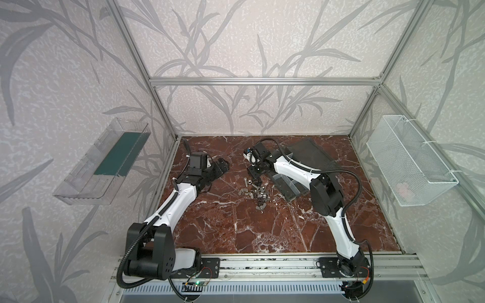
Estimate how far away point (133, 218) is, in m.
0.873
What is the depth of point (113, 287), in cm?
72.4
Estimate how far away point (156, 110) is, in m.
1.074
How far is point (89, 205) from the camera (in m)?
0.648
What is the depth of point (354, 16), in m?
0.772
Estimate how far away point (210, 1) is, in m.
0.732
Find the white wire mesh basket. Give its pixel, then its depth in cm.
(414, 179), 77.4 cm
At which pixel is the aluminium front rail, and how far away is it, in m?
(229, 268), 0.766 m
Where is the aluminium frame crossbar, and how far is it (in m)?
(164, 80), 0.962 m
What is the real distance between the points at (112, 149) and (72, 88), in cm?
23.9
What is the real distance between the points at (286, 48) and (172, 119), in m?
0.785
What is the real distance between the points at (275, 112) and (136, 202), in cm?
89.2
